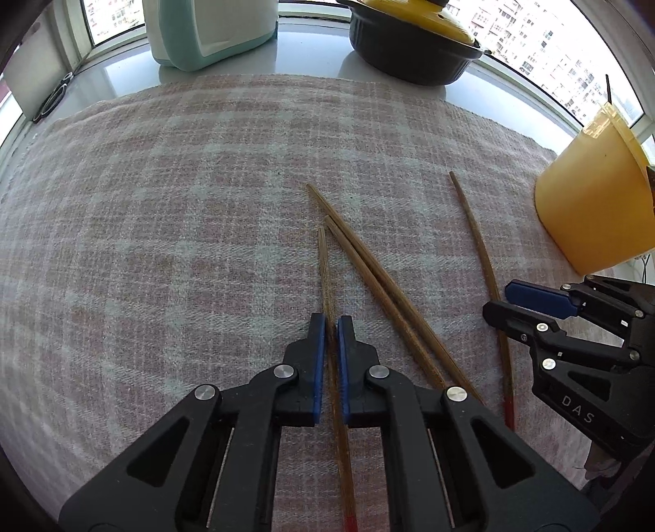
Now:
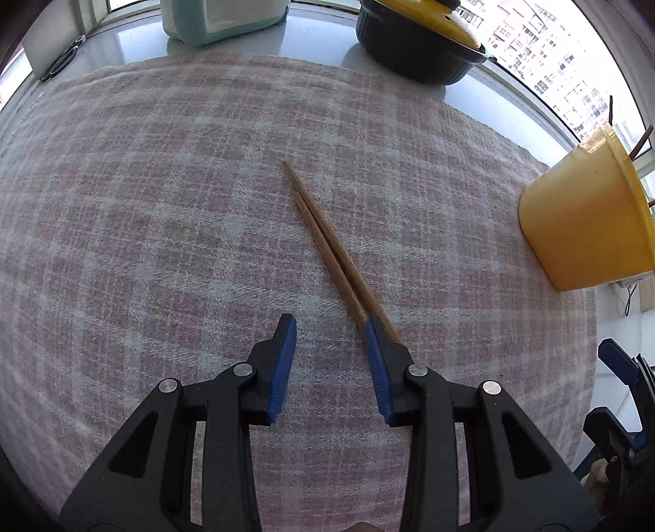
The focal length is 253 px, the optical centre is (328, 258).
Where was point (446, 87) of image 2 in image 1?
[446, 86]
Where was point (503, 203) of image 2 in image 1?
[520, 197]
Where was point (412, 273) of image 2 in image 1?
[449, 282]
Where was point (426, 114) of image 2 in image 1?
[435, 117]
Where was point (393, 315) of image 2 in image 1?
[437, 327]
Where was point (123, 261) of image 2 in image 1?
[150, 307]
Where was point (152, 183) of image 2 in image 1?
[169, 221]
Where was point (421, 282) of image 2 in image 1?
[459, 290]
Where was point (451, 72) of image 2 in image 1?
[451, 71]
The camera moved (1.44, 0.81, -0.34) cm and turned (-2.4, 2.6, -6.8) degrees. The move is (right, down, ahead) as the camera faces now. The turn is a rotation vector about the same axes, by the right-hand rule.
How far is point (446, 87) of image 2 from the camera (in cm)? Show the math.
In image 1: (446, 86)
Lens distortion: too large to triangulate
Depth ≈ 24.2 cm
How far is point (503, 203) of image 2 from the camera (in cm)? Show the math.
In image 1: (520, 197)
Lens distortion: too large to triangulate
Depth ≈ 19.7 cm
